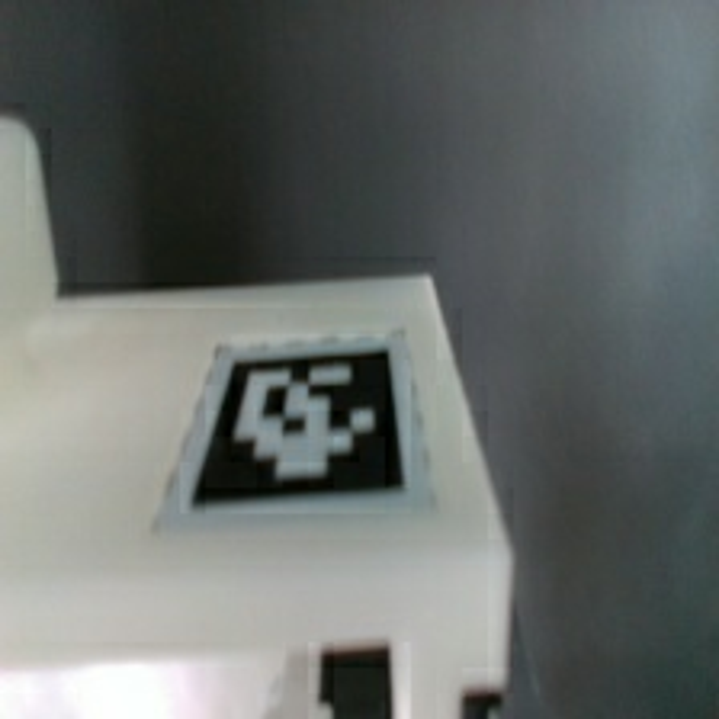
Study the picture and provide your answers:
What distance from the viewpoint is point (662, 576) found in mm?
159

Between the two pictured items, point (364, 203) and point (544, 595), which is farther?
point (544, 595)

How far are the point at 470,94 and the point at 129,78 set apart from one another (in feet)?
0.26

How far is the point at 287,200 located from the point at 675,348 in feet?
0.36

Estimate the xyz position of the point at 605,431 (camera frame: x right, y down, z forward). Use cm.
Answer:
(6.9, 1.3, 14.6)

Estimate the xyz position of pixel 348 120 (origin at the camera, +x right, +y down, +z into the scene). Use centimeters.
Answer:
(-0.4, -3.2, 12.2)

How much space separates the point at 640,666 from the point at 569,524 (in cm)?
4.3

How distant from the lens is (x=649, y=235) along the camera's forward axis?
5.32 inches

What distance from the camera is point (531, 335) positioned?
0.14 meters

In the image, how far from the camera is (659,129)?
130 millimetres

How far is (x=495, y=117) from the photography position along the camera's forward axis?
12.5 centimetres

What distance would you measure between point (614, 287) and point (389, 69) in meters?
0.07

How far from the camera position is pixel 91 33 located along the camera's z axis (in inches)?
4.43

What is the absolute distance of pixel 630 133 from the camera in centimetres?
12.9

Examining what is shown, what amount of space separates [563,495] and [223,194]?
10.6 cm

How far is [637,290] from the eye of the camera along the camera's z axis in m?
0.14

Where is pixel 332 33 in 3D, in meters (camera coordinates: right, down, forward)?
(-0.007, -0.042, 0.117)

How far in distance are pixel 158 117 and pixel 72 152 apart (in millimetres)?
20

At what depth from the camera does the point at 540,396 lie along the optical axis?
0.14 meters

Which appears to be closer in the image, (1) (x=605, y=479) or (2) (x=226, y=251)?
(2) (x=226, y=251)

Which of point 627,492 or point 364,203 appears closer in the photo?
point 364,203
